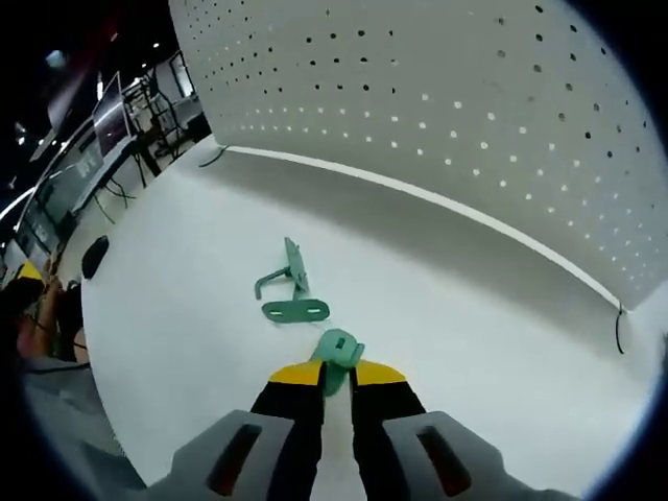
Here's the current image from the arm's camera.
Operator: How far is the white perforated pegboard @ (x=448, y=114) to point (x=350, y=132)?
Robot: approximately 9.8 centimetres
Operator: The white tabletop @ (x=167, y=343) and the green slotted mounting plate @ (x=295, y=310): distance?
Robot: approximately 13.7 centimetres
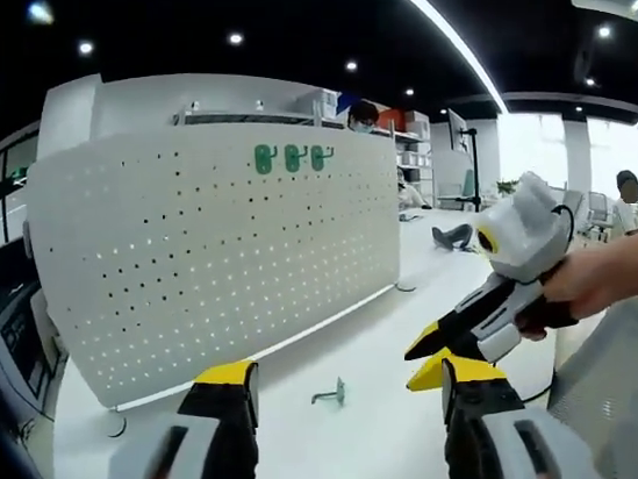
Operator: How far is the loose green hook @ (x=331, y=394) to the white table @ (x=351, y=451)?
Robot: approximately 9.6 centimetres
Operator: Point (x=451, y=134) and the white pegboard @ (x=217, y=258): distance?
Robot: approximately 195.1 centimetres
